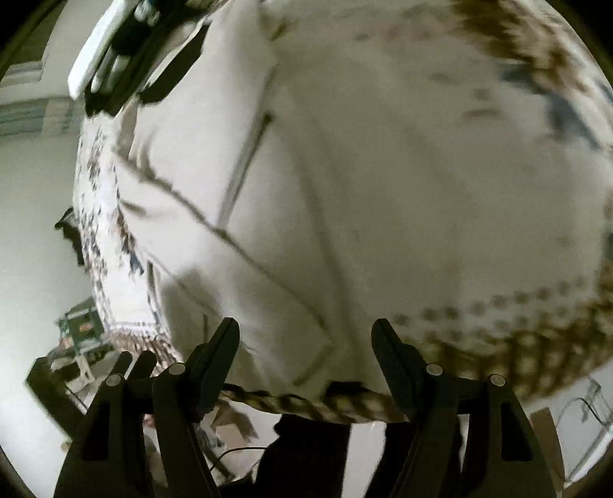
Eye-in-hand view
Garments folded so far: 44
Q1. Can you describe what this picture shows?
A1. A black two-fingered gripper reaches over a table with a patterned cloth, on which a pale cream garment is lying, with a cluttered room in the background.

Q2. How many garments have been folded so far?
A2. So far, 44 garments have been folded.

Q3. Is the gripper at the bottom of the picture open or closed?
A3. Open

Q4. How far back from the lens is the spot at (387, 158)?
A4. 13.5 centimetres

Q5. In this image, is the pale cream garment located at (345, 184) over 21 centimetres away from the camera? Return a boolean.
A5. false

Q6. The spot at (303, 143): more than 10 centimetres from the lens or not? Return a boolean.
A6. true

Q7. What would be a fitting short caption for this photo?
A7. Pale garment on a patterned tablecloth

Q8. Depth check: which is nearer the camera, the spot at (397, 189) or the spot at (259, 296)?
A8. the spot at (397, 189)

